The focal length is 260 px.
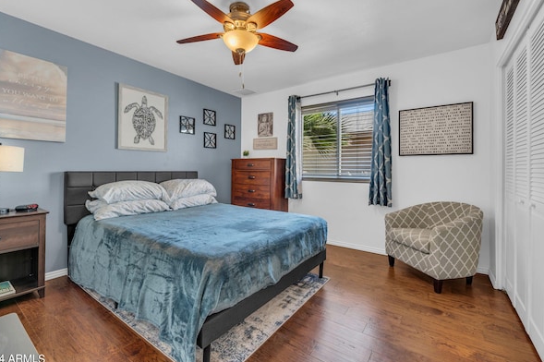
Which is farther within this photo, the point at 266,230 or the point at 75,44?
the point at 75,44

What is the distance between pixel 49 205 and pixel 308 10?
333cm

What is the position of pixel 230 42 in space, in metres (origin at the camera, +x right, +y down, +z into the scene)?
(-0.35, -1.18, 2.19)

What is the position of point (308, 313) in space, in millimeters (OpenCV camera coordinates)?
(314, 1114, 2170)

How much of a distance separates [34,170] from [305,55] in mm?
3318

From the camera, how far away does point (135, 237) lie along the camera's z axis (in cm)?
203

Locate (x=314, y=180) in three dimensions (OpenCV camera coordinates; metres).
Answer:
(0.73, -0.01, 4.40)

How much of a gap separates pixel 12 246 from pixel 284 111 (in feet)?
12.8

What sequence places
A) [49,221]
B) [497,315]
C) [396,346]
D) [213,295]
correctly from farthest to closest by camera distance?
[49,221] > [497,315] > [396,346] > [213,295]

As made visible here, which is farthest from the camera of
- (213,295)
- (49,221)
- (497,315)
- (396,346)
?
(49,221)

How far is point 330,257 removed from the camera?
361 cm

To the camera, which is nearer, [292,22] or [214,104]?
[292,22]

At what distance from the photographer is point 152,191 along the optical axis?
3.13 meters

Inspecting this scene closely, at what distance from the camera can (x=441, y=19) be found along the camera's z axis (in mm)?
2510

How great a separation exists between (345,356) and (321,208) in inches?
109

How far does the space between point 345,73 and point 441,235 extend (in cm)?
267

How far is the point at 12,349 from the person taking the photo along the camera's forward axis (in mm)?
1007

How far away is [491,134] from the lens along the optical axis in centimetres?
279

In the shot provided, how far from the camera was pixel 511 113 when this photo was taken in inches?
92.0

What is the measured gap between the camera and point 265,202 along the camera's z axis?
4.33 metres

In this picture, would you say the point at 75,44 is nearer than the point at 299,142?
Yes

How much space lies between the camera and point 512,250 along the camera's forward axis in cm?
225

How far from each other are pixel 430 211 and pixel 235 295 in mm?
2673
